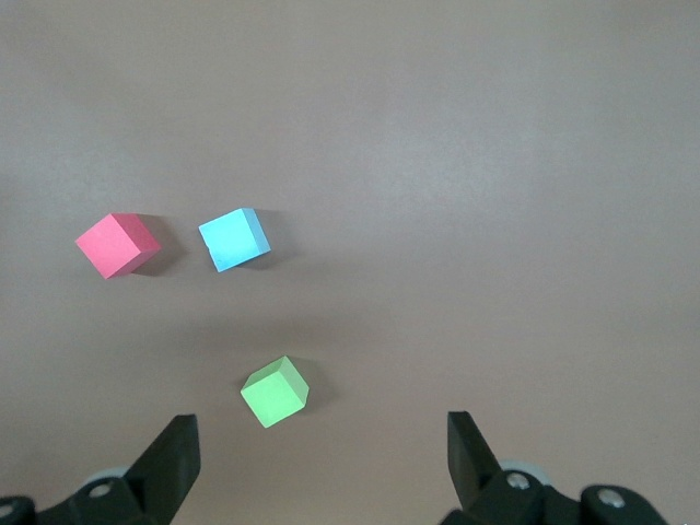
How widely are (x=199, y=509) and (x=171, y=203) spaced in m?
0.447

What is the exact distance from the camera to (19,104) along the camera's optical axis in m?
0.555

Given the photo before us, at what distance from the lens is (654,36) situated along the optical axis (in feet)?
1.736

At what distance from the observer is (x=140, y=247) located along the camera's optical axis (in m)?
0.523

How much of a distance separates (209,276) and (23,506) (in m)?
0.499

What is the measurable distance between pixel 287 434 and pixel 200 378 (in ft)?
0.480

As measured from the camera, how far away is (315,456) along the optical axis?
1.991 ft

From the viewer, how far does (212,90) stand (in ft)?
1.800

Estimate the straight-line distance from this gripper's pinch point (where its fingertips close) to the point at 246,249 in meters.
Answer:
0.375

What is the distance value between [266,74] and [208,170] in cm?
14.5

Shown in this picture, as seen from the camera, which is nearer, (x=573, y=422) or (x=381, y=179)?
(x=381, y=179)

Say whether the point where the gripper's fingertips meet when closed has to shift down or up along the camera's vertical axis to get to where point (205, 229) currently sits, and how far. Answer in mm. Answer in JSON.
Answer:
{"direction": "up", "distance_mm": 102}

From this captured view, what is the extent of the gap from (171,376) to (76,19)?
0.490m

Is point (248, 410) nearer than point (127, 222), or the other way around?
point (127, 222)

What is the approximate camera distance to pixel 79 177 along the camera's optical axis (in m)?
0.565

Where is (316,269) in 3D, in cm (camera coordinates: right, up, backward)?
(-4.9, -0.7, -57.4)

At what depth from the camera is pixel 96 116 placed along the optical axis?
1.822ft

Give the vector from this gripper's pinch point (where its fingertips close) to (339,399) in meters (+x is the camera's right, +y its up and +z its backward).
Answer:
(-0.008, -0.131, -0.432)

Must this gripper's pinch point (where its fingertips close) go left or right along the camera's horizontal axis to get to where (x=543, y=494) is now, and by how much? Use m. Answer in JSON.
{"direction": "right", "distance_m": 0.056}

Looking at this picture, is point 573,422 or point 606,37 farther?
point 573,422

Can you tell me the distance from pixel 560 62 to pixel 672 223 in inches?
10.19

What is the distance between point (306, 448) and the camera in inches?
23.85

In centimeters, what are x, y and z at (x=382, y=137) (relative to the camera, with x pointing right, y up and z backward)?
(3.8, 16.6, -55.1)

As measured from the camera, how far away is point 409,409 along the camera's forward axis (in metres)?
0.595

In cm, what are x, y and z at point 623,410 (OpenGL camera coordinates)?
(38.2, -20.6, -59.0)
